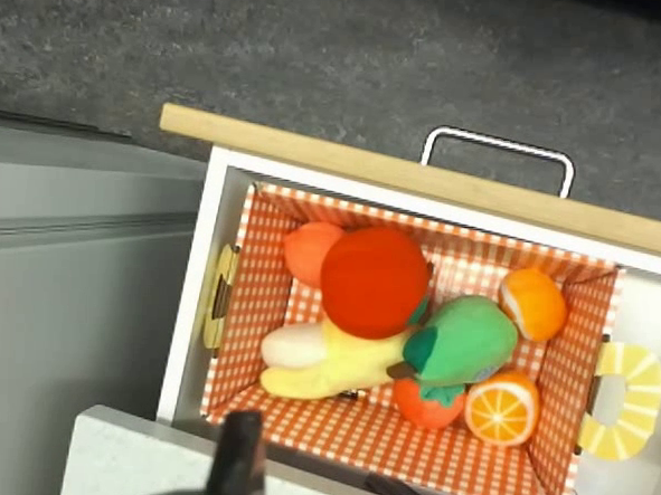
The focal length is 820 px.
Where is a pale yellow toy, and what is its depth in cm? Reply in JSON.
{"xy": [332, 359], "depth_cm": 62.6}
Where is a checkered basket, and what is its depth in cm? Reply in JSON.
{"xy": [565, 388], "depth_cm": 58.5}
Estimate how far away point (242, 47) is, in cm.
142.1
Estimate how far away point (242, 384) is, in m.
0.64
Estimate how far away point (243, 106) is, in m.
1.44
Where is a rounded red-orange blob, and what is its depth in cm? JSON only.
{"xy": [376, 282], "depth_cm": 57.0}
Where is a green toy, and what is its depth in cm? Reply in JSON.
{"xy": [464, 341], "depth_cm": 58.8}
